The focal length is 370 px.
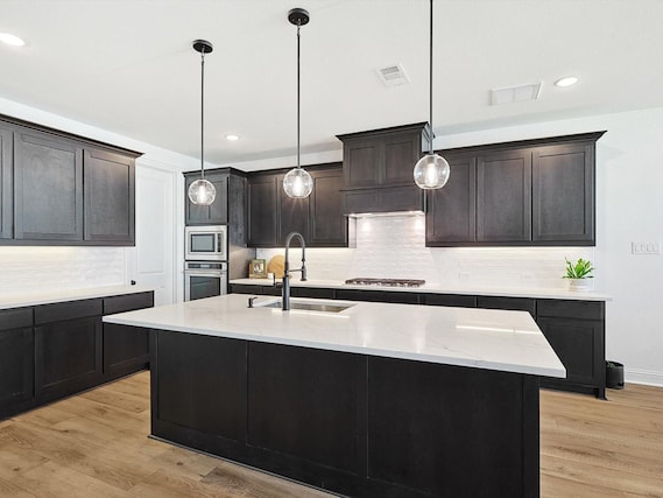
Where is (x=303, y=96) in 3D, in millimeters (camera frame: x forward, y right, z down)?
(3284, -249, -1357)

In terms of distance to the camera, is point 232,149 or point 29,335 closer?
point 29,335

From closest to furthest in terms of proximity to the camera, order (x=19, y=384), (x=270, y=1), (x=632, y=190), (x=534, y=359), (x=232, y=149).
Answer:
(x=534, y=359), (x=270, y=1), (x=19, y=384), (x=632, y=190), (x=232, y=149)

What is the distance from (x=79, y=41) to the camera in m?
2.38

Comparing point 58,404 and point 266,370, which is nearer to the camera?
point 266,370

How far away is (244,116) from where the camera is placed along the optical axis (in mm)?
3783

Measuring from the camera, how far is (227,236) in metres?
4.95

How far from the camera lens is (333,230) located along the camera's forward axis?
15.5 ft

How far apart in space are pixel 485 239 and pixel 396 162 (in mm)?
1263

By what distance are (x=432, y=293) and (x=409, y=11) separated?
2570 millimetres

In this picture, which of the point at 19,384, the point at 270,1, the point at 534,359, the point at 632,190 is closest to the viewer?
the point at 534,359

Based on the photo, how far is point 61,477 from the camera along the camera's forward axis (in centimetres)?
215

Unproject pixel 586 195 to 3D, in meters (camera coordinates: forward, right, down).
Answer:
(3.58, 2.47, -0.52)

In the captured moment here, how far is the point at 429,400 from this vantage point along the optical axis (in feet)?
5.75

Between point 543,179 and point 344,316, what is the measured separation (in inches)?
108

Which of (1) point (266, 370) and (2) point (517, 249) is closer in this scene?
(1) point (266, 370)

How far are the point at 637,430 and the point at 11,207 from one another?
17.1ft

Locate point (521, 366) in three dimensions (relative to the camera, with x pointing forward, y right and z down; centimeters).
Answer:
(136, 70, 43)

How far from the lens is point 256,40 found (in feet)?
7.88

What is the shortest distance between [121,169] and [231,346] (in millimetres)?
2907

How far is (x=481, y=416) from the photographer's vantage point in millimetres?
1654

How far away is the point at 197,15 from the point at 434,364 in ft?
7.57

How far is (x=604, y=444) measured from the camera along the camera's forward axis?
2.51 metres
